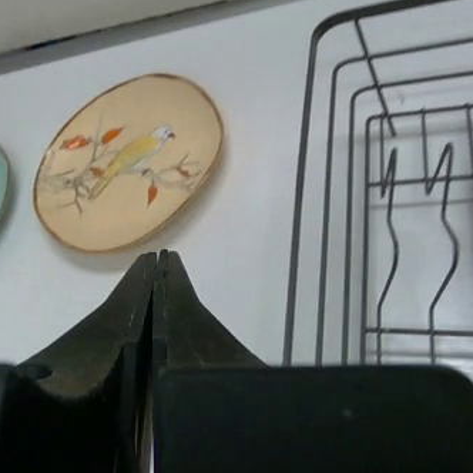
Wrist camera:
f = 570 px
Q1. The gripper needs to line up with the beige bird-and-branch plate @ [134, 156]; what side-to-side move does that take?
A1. 0.037 metres to the left

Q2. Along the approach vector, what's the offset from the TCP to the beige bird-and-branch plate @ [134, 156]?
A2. 0.296 metres

